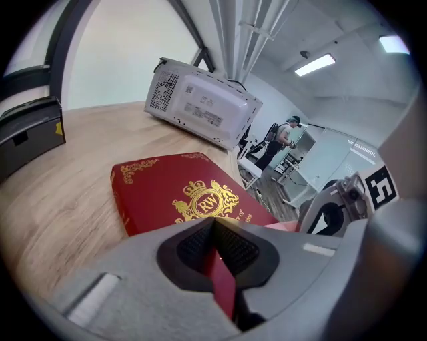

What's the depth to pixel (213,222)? 10.1 cm
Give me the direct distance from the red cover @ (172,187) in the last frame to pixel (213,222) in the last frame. 6.6 cm
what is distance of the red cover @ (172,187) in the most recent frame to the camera 12.2 cm
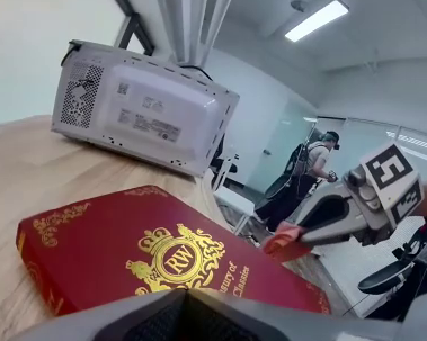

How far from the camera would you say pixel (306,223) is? 24.8 cm
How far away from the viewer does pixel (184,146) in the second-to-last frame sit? 31.7 cm
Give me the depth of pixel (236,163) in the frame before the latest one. 42.0 cm
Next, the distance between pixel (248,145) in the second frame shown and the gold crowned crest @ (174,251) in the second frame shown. 384.7 cm
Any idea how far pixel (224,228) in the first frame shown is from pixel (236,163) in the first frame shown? 35.1 cm
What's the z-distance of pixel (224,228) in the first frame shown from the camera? 9.0 cm
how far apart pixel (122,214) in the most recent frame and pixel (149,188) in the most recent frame 7.2 cm
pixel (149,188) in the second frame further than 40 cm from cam No
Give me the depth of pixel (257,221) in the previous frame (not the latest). 14.0 cm
